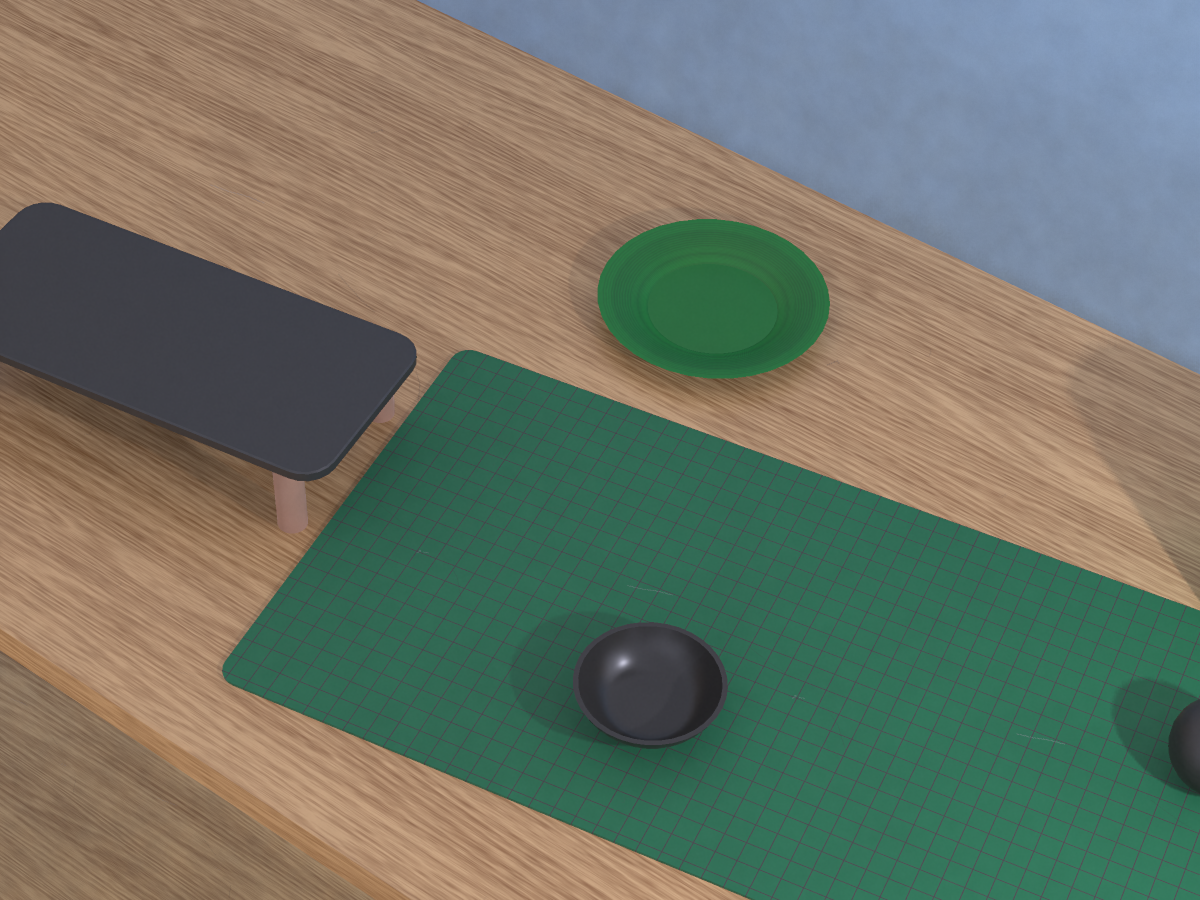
Prompt: How far are pixel column 94, row 82 and the plate @ column 713, row 298 from each other (centimetres)?
Response: 49

Prompt: I'd like the distance from the camera to the bowl @ column 650, row 684. Measure in centimetres.
Response: 140

Prompt: Estimate how far from the lens pixel column 984, row 623 is. Measure in centimetres.
Response: 145

Prompt: In this photo, does the plate @ column 713, row 298 lie less than 300 cm from the point the shot was taken from? Answer yes or no.
Response: yes

